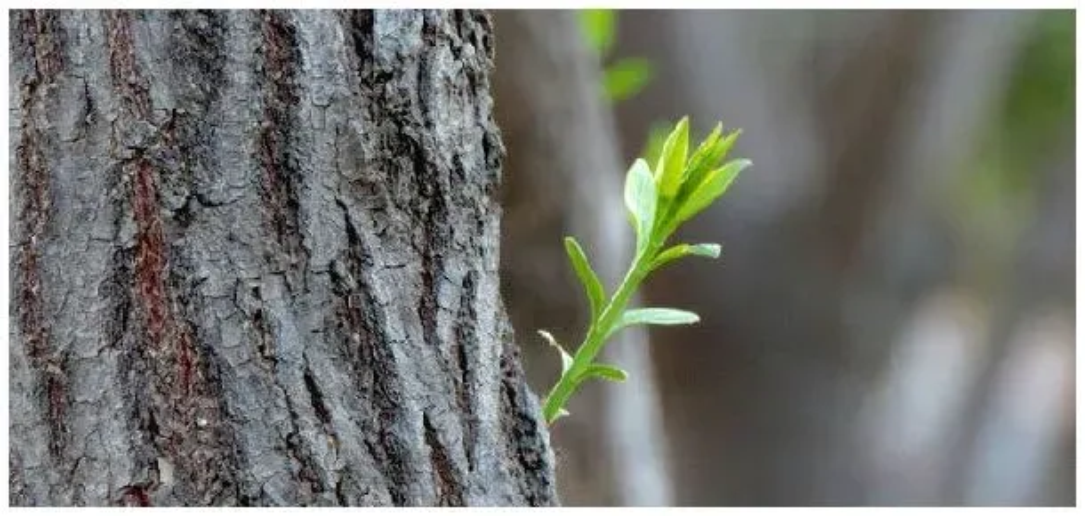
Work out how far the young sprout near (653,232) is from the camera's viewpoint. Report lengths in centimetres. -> The camera is 53.4 centimetres from the young sprout near (653,232).
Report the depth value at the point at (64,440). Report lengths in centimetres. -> The depth is 50.2 centimetres.
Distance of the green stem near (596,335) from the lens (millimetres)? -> 519 millimetres from the camera.
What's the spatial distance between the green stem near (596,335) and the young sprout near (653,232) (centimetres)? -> Just about 3.1 centimetres.
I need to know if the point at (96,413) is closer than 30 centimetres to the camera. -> No.
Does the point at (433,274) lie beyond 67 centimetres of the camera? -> No.
